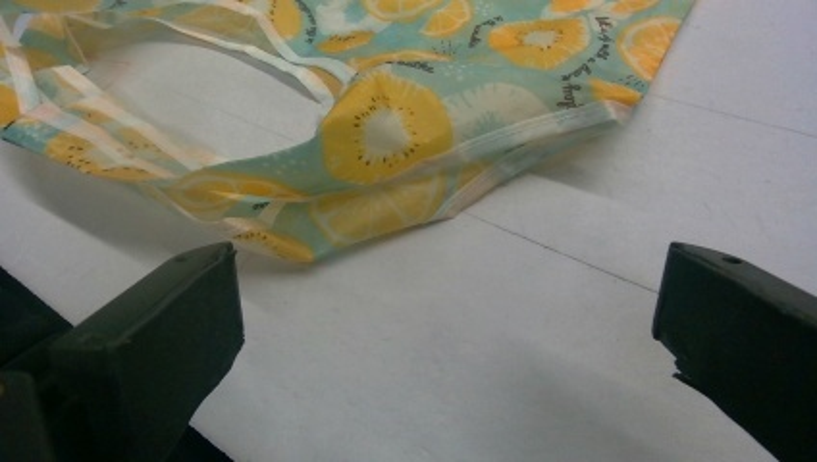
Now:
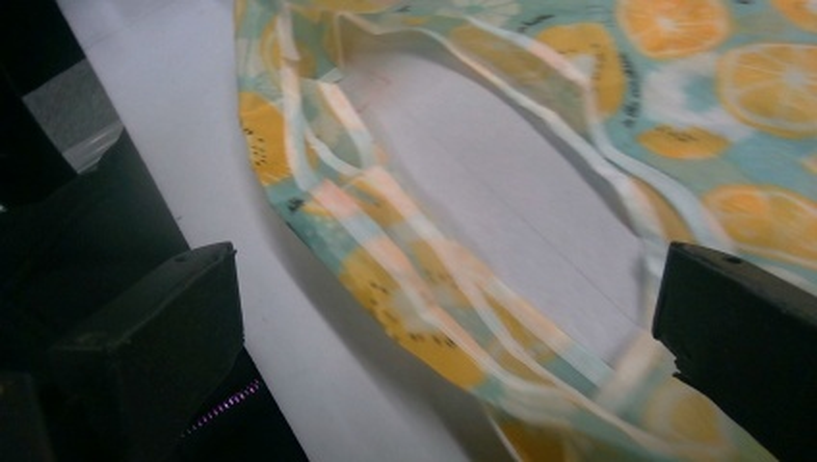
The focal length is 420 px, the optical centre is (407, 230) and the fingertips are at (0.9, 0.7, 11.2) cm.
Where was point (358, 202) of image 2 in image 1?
[72, 115]
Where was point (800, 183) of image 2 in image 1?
[418, 43]
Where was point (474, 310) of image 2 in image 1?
[175, 160]
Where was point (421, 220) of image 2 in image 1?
[131, 119]
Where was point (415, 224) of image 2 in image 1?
[123, 120]
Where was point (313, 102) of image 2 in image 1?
[51, 82]
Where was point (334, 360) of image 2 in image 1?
[95, 253]
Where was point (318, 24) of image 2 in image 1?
[64, 39]
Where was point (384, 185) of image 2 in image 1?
[97, 104]
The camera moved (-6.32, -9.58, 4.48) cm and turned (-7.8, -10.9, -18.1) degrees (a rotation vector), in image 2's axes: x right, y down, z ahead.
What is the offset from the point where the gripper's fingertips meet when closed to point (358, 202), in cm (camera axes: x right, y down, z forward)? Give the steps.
In image 1: (72, 115)
Lens distortion: small
Corrected for the turn = (72, 115) rotated by (7.8, 10.9, 18.1) degrees = (226, -14)
Parallax in y = -14 − 202 = -216 px
Pixels from centre = -14 − 230 = -244 px
Depth = (focal length × move down − pixels from centre × move ahead) / parallax = (420 × (-9.58) − (-244) × 4.48) / (-216) = (-4023.6 − (-1093.12)) / (-216) = -2930.48 / (-216) = 13.6 cm
Right of the camera = (x − centre x) × depth / focal length = (358 − 407) × 13.6 / 420 = -1.6 cm
Down from the camera = (y − centre y) × depth / focal length = (202 − 230) × 13.6 / 420 = -0.9 cm
Offset = (right, down, depth) − fingertips = (-1.6, -0.9, 13.6) − (0.9, 0.7, 11.2) = (-2.5, -1.6, 2.4) cm
If I closed now, would that point be between the fingertips? no
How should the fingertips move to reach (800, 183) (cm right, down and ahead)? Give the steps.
In image 1: (418, 43)
Lens distortion: small
Corrected for the turn = (418, 43) rotated by (7.8, 10.9, 18.1) degrees = (577, -11)
Parallax in x = 577 − 800 = -223 px
Pixels from centre = 577 − 407 = 170 px
Depth = (focal length × move right − pixels from centre × move ahead) / parallax = (420 × (-6.32) − 170 × 4.48) / (-223) = (-2654.4 − 761.6) / (-223) = -3416 / (-223) = 15.3 cm
Right of the camera = (x − centre x) × depth / focal length = (800 − 407) × 15.3 / 420 = 14.3 cm
Down from the camera = (y − centre y) × depth / focal length = (183 − 230) × 15.3 / 420 = -1.7 cm
Offset = (right, down, depth) − fingertips = (14.3, -1.7, 15.3) − (0.9, 0.7, 11.2) = (13.4, -2.4, 4.1) cm
If I closed now, would that point be between the fingertips? no
